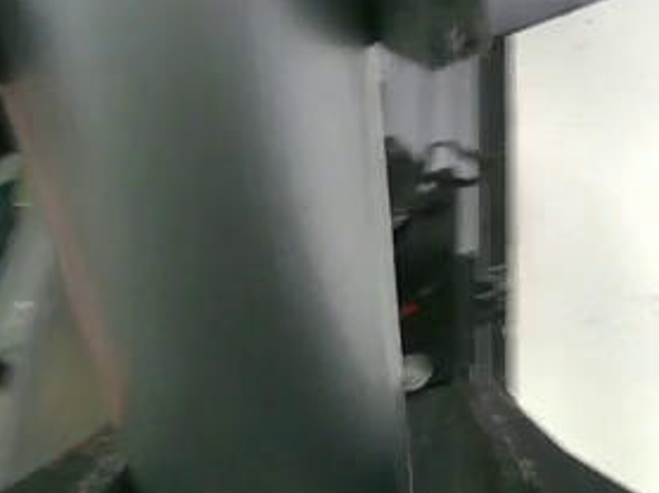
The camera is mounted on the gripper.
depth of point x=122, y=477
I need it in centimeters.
Its depth is about 10.2 cm.
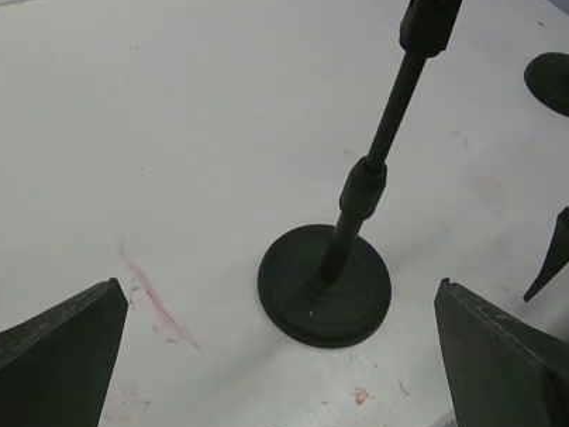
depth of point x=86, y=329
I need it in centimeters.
Its depth is about 12.5 cm.
